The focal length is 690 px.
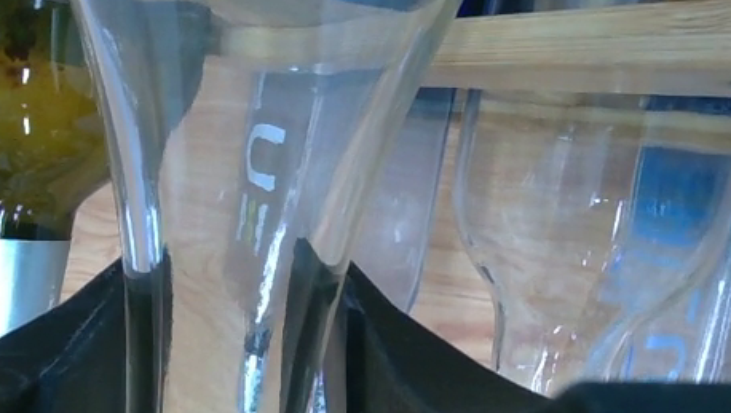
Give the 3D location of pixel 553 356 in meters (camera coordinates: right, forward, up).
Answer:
(0.046, 0.183, -0.038)

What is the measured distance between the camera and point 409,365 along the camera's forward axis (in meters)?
0.086

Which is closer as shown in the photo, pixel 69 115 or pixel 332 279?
pixel 332 279

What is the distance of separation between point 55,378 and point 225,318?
4.2cm

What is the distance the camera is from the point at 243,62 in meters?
0.106

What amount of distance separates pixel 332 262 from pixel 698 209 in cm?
10.3

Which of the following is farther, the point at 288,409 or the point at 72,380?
the point at 288,409

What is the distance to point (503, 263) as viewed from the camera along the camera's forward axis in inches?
7.19

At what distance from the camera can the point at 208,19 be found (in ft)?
0.338

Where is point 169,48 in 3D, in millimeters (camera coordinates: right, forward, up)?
(-31, 104, 25)

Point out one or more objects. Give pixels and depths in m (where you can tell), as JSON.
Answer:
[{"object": "clear wine bottle", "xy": [264, 37]}, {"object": "wine rack", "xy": [583, 37], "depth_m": 0.100}]

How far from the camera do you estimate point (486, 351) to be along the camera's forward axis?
32.7cm

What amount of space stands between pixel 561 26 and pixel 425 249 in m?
0.229

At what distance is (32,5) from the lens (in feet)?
0.503

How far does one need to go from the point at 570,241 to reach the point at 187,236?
102 millimetres

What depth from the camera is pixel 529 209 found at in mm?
178

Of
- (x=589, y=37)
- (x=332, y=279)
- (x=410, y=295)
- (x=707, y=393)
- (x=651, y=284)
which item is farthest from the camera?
(x=410, y=295)

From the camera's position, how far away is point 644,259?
0.178 m
